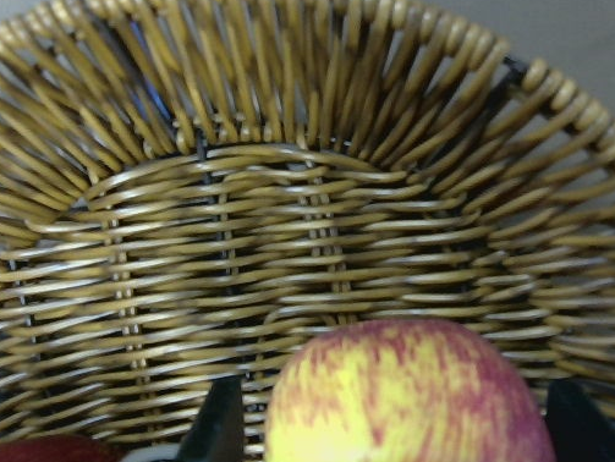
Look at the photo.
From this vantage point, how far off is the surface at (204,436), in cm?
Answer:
11.7 centimetres or so.
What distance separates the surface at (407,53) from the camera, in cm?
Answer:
I'd estimate 13.7 centimetres.
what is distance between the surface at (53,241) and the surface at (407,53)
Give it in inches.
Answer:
4.8 inches or so.
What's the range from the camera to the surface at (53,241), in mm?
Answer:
The depth is 181 millimetres.
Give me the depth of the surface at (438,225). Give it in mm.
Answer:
Looks like 165 millimetres.
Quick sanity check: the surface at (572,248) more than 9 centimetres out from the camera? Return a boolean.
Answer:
true
